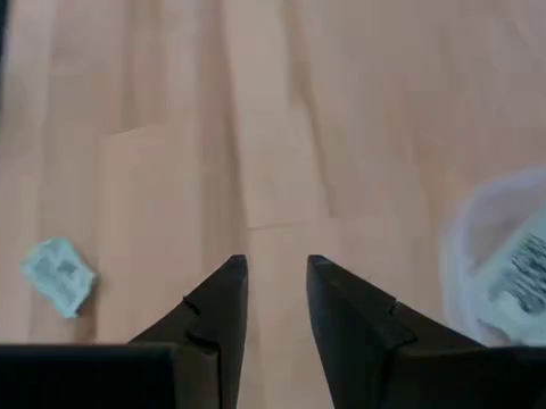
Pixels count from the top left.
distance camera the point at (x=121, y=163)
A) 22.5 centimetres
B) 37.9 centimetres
A)
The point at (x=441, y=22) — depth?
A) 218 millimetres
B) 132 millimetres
A)
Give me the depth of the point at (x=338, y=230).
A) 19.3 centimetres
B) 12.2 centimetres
A)
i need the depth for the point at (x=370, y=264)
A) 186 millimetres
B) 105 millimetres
A)
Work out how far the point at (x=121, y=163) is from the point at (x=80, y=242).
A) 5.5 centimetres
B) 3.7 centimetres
A)
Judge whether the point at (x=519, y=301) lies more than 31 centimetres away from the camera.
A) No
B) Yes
A)
